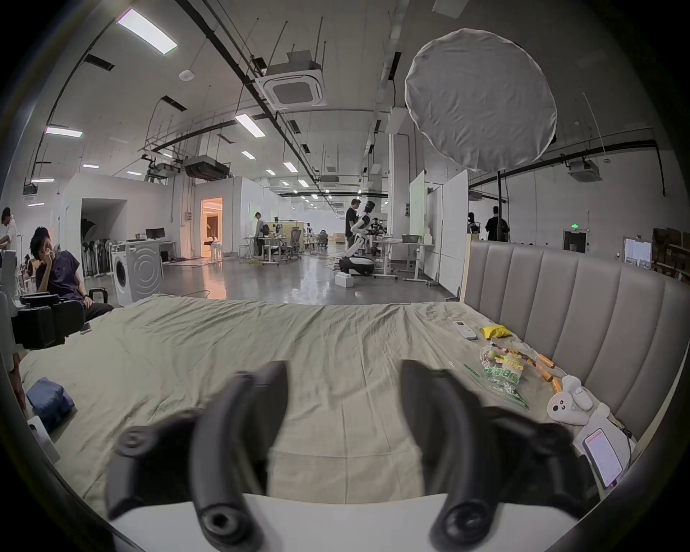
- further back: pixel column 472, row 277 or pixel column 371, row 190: pixel column 371, row 190
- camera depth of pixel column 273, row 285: 341 cm
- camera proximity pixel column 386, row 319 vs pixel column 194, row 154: pixel column 386, row 319
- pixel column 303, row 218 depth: 718 cm
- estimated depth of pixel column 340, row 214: 716 cm
